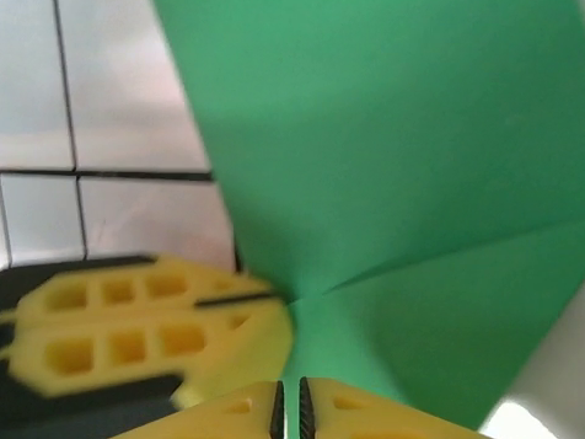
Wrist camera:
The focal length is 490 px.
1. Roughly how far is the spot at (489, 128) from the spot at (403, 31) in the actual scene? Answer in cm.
Looks like 2.7cm.
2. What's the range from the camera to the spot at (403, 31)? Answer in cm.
About 9.8cm from the camera.
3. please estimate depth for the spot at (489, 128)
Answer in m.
Roughly 0.090m from the viewpoint.
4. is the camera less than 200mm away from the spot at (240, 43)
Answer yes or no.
Yes.
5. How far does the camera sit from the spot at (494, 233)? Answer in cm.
Around 9.2cm.
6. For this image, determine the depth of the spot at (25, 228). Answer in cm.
Looks like 25.4cm.
